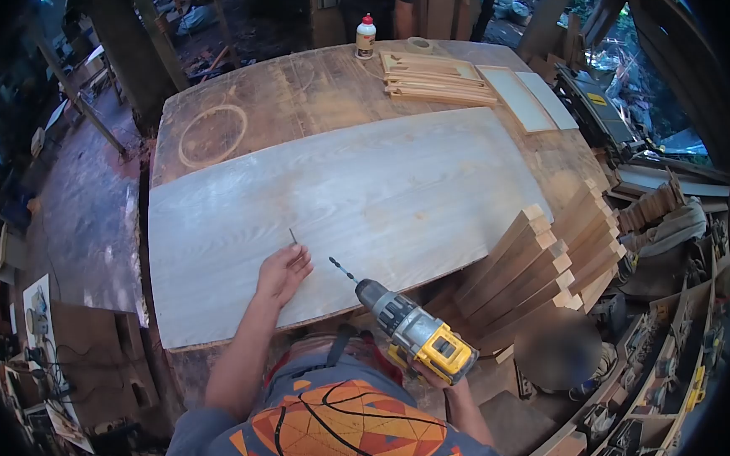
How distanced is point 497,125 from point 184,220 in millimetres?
1053

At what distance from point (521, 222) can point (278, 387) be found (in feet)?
2.072

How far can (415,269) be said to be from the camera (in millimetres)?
605

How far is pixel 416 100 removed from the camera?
0.783m

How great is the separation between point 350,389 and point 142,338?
66.86 inches

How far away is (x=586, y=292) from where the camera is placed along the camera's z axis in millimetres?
767

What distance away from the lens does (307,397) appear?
1.026 ft

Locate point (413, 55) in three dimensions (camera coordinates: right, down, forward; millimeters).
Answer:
(206, -712, 882)

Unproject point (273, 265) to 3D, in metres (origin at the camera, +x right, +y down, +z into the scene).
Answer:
(-0.165, 0.067, 0.441)

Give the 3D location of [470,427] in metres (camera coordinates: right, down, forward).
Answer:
(0.187, 0.346, 0.319)

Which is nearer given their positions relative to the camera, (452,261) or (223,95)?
(452,261)

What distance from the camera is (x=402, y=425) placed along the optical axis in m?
0.231

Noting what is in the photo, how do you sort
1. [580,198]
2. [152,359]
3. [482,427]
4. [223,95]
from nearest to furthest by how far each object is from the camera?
[482,427] → [580,198] → [223,95] → [152,359]

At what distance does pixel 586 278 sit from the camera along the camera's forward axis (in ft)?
2.231

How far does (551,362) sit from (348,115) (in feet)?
5.632

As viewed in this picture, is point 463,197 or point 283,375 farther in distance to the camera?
point 463,197

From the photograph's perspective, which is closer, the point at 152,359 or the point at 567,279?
the point at 567,279

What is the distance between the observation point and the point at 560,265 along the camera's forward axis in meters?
0.435

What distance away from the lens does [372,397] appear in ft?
1.017

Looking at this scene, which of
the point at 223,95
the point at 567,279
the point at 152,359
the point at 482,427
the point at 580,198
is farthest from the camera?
the point at 152,359

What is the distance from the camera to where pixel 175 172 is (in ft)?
2.109

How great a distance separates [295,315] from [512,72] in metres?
1.387

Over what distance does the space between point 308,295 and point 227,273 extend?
20.5 centimetres
